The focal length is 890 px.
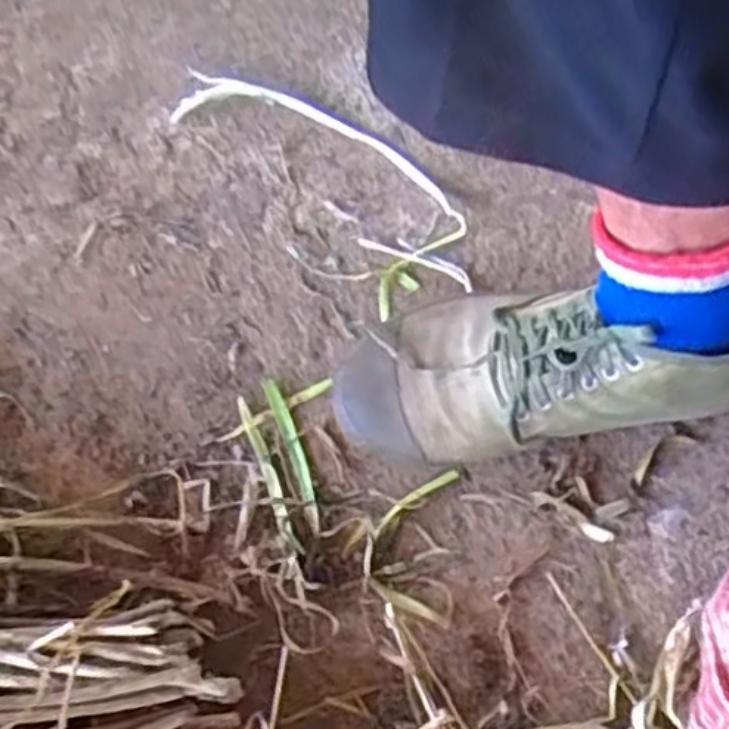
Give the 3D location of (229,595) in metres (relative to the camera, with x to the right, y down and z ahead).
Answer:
(-0.070, 0.121, 0.471)

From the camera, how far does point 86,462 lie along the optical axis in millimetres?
529

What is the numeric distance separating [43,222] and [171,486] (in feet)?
0.677

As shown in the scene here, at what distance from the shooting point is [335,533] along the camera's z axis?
0.492 metres

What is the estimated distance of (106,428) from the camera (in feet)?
1.760

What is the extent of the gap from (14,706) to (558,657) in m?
0.260

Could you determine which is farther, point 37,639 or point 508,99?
point 37,639

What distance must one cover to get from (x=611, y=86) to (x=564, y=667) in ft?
0.974

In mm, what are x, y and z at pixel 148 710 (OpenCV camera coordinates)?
(-98, 158, 410)

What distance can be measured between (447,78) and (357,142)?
281 mm

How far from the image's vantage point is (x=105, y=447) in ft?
1.743

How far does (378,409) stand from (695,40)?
26.6 cm

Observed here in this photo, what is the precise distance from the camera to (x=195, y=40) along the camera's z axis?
651 mm

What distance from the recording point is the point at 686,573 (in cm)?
47.0

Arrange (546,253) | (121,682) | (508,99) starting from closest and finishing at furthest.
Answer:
(508,99) < (121,682) < (546,253)

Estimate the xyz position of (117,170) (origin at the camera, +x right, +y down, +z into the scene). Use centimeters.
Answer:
(-16.1, -12.7, 61.3)

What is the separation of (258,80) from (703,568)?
1.408ft

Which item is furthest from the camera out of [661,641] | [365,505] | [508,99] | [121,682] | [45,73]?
[45,73]

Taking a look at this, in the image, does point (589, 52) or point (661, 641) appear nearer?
point (589, 52)

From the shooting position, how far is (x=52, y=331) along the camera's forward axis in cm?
56.7

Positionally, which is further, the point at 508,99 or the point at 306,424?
the point at 306,424

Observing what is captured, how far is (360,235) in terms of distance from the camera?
574 millimetres

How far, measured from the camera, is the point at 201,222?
58.9cm
